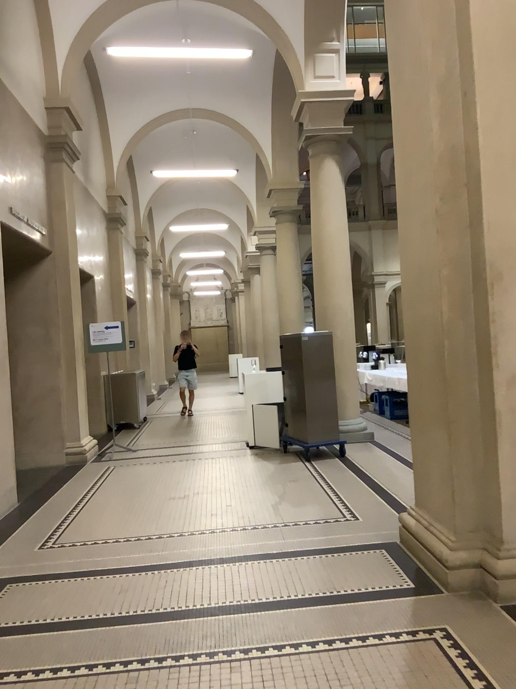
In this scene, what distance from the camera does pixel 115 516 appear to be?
4.71 m

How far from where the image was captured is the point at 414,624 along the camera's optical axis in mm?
2752

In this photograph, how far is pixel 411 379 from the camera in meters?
3.52

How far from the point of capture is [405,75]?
3537mm

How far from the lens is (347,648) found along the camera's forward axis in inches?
103

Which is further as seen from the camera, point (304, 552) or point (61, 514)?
point (61, 514)

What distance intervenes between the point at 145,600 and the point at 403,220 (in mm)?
2642

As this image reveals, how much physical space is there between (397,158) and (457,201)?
27.1 inches

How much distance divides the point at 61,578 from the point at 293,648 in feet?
5.50

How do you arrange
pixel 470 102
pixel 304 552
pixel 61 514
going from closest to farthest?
pixel 470 102 < pixel 304 552 < pixel 61 514

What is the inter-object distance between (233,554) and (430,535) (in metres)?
1.27

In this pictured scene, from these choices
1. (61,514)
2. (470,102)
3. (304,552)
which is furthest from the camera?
(61,514)

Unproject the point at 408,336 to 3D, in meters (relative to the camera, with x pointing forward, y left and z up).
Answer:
(3.49, -0.91, 0.04)

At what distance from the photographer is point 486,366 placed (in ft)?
10.2

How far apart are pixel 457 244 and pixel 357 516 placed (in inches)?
88.7

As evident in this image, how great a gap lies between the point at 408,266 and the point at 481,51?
1.20 meters

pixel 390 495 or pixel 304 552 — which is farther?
pixel 390 495

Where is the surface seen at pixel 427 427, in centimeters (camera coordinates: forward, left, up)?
(344, -101, -51)

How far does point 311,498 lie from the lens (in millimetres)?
4914

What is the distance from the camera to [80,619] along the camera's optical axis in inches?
119

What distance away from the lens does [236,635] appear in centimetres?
277

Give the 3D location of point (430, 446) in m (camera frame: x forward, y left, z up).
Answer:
(3.44, -1.03, -0.62)
